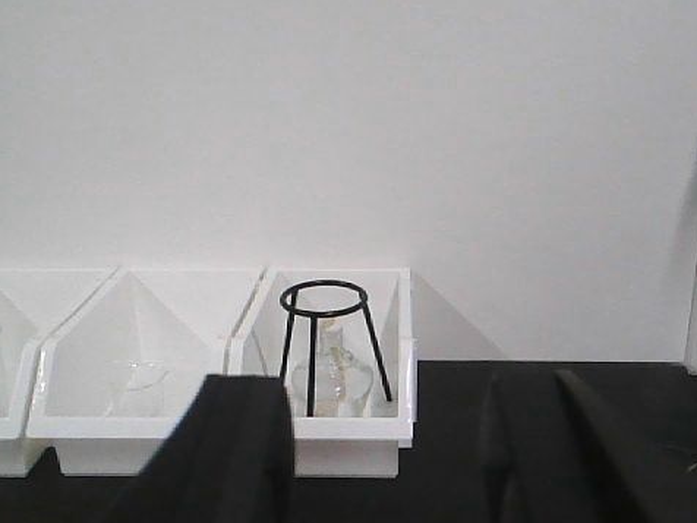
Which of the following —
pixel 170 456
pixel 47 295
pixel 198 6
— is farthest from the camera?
pixel 47 295

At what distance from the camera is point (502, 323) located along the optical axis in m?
0.810

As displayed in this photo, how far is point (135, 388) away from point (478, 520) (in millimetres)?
331

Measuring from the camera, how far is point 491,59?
2.332 feet

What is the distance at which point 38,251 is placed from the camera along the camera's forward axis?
81.2 cm

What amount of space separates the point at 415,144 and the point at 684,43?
282 millimetres

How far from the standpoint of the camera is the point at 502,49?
2.318 ft

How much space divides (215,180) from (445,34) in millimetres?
281

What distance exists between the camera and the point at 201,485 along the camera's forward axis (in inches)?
3.43

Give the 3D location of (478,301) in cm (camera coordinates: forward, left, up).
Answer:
(80.3, -14.4, -4.4)

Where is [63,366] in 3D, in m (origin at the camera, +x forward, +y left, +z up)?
(0.651, 0.245, -0.091)

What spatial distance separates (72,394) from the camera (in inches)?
26.02

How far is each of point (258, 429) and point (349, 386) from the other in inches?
23.81

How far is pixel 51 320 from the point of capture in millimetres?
822

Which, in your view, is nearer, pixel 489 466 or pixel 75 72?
pixel 489 466

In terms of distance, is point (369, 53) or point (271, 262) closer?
point (369, 53)

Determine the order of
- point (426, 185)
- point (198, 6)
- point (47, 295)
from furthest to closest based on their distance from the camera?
point (47, 295) → point (426, 185) → point (198, 6)

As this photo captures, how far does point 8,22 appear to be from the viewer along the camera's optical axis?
0.727m

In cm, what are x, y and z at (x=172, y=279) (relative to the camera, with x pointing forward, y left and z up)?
(80.4, 19.1, -1.9)

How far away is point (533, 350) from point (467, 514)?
0.278m

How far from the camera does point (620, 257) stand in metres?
0.775

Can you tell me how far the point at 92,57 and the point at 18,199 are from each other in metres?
0.177

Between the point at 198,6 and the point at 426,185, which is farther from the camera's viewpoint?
the point at 426,185
